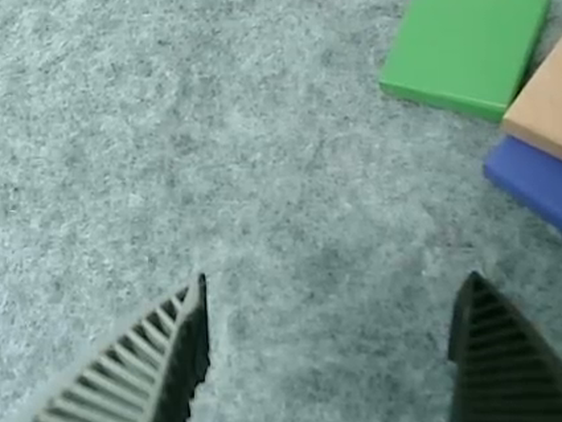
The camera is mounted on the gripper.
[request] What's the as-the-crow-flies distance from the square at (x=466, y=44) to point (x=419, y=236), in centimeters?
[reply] 5.4 centimeters
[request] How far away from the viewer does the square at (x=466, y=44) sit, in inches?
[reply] 6.4 inches
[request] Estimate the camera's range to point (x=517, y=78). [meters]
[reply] 0.157 meters
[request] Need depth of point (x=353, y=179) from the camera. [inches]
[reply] 6.6 inches
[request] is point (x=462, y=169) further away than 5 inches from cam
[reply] yes
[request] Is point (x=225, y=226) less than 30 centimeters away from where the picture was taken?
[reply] yes
